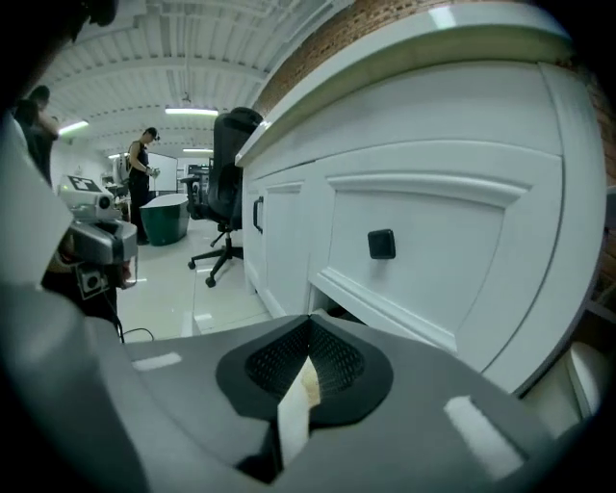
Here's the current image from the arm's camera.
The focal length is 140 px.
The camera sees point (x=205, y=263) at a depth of 1.15 m.
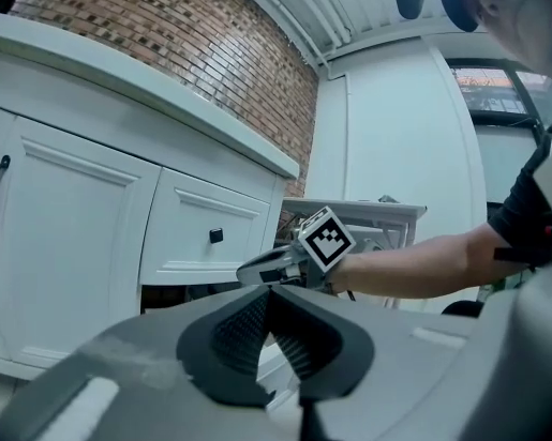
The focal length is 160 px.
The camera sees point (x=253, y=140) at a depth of 0.34 m.
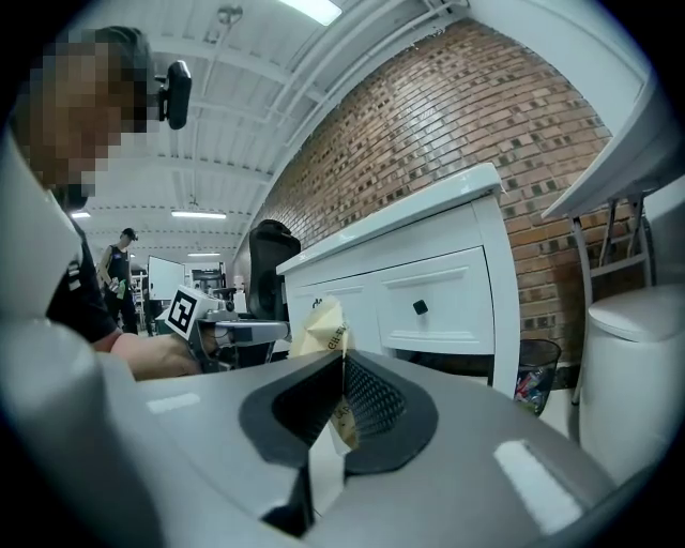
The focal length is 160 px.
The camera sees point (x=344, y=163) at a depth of 1.15 m.
